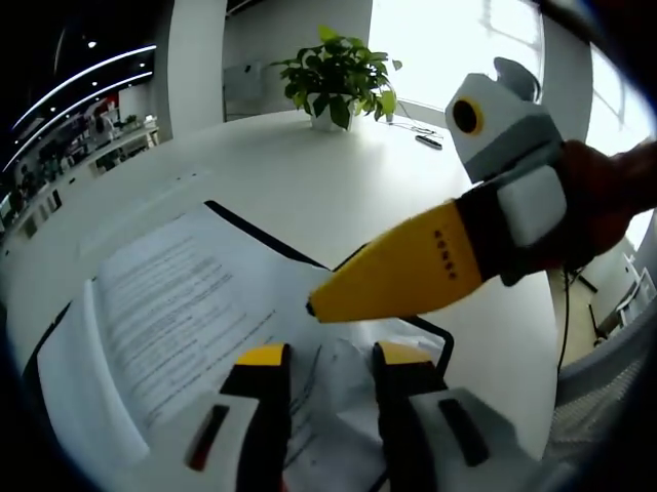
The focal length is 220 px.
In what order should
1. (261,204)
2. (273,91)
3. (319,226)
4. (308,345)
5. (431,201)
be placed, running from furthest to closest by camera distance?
(273,91) → (431,201) → (261,204) → (319,226) → (308,345)

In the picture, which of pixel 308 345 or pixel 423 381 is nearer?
pixel 423 381

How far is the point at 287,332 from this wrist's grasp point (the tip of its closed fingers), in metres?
0.03

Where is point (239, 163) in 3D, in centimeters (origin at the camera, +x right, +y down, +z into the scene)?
(-17.8, -16.1, 37.2)

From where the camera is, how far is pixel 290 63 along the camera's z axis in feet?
1.49

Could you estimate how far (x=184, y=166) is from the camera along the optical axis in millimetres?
373

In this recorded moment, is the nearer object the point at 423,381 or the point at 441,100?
the point at 423,381

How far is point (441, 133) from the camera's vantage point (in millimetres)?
1016

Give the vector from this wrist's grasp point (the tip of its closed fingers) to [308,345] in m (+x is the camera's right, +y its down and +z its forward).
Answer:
(-0.017, 0.002, 0.006)

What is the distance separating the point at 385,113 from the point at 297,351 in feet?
2.46

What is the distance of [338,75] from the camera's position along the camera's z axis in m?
0.46

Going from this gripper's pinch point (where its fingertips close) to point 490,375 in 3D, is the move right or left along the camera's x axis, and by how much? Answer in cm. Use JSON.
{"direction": "right", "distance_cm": 12.0}

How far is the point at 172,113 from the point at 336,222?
2655 millimetres

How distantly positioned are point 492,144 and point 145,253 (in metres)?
0.31

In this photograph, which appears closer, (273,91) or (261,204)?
(261,204)

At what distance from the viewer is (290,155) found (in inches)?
16.18

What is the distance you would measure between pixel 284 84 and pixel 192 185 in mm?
2662

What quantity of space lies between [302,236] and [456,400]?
0.632 feet

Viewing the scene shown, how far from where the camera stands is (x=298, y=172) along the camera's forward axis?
0.34m

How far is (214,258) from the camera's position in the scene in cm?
17.4

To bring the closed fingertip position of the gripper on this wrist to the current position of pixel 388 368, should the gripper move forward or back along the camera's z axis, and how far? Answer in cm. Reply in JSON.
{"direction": "back", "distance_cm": 3.3}

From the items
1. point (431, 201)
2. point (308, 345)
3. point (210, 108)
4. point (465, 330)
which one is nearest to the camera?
point (308, 345)

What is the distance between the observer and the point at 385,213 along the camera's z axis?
0.26 meters

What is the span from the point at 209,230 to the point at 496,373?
30.2 cm

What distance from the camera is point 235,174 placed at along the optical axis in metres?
0.33

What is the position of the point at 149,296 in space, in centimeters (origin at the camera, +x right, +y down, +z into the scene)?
(-15.3, 4.3, 13.0)

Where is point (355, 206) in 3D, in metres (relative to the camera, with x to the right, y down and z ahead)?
(0.031, -0.050, 0.269)
